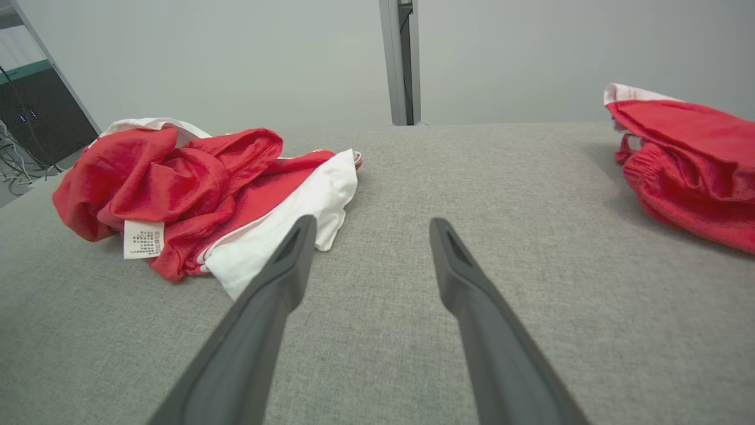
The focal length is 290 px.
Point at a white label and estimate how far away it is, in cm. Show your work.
Location: (143, 232)
Edge pixels: (144, 222), (144, 258)
Span in the image = 258 - 222 = 36 px
Physical span ≈ 2.7 cm
Depth = focal length · physical span / span in the image = 290 · 2.7 / 36 = 21.8 cm
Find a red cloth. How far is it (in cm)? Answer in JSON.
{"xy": [203, 186], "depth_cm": 22.7}
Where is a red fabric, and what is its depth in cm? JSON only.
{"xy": [691, 169], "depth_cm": 16.9}
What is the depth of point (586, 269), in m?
0.171
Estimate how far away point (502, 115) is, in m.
0.639
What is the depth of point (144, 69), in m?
0.748
